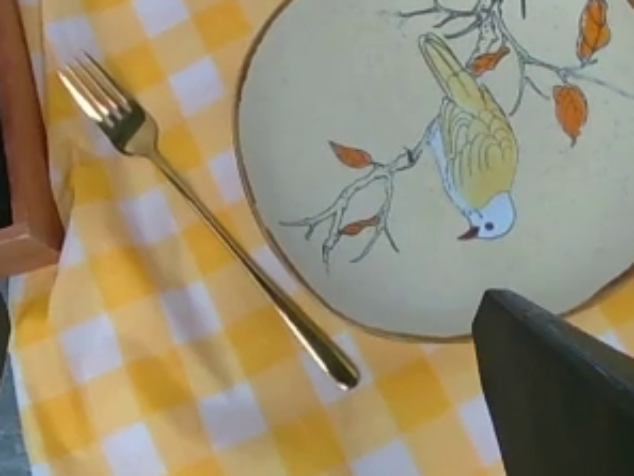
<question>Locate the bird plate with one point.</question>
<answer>(470, 135)</answer>
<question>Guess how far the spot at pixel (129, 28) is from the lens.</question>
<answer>43.1 centimetres</answer>
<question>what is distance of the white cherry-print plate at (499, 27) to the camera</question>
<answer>white cherry-print plate not found</answer>
